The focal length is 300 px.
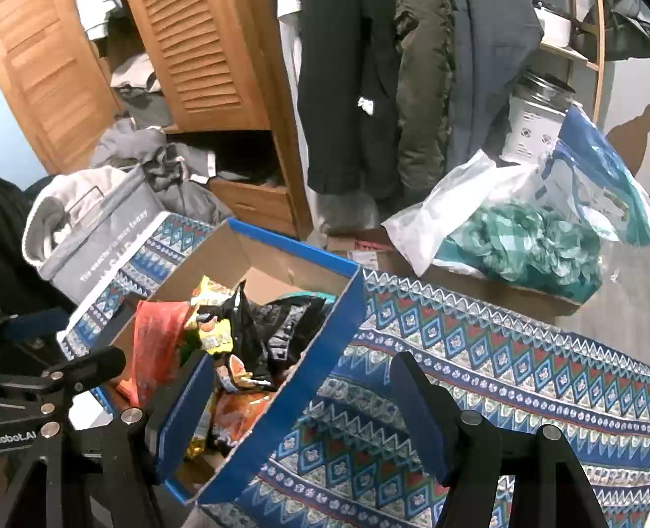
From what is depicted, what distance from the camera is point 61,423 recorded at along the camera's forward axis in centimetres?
7.2

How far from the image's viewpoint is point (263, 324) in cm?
33.0

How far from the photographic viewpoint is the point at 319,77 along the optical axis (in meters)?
0.496

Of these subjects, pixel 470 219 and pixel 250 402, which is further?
pixel 470 219

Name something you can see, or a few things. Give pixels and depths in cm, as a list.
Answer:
- snacks (237, 340): 25.4 cm

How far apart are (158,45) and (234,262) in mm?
715

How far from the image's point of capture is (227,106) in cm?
70.7

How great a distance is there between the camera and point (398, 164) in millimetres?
543

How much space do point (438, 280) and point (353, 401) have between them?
29.7cm

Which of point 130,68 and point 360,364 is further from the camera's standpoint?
point 130,68

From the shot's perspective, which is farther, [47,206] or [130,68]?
[130,68]

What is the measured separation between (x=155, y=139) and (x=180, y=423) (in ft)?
3.248

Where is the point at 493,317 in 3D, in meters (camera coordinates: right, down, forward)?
(0.231, 0.069, 0.365)

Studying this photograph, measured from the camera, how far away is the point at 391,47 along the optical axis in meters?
0.425

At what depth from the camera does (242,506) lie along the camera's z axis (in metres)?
0.256

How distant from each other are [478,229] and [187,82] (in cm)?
81.6

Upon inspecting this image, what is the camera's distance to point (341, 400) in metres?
0.328

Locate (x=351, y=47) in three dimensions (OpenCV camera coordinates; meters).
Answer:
(0.054, -0.386, 0.440)
